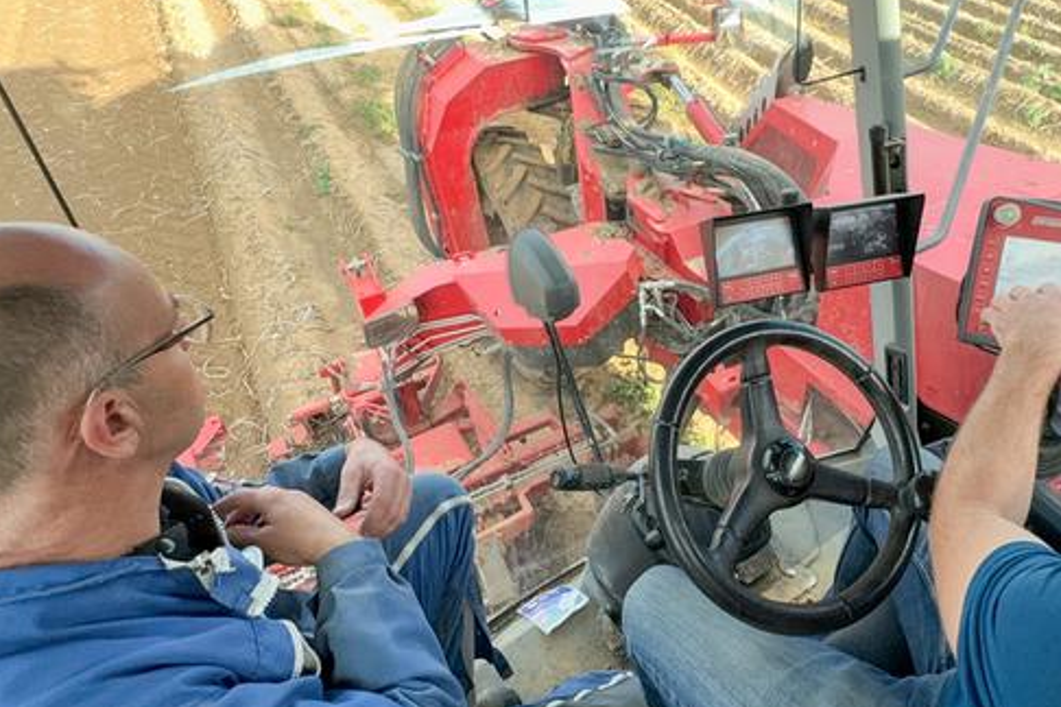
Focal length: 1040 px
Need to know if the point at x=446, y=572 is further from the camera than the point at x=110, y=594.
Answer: yes
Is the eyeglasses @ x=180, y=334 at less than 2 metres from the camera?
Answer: yes
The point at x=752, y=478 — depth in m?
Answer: 1.141 metres
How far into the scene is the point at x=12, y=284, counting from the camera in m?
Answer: 0.777 metres
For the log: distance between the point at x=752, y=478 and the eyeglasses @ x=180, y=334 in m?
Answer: 0.598 metres
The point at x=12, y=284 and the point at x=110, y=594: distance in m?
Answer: 0.244 metres
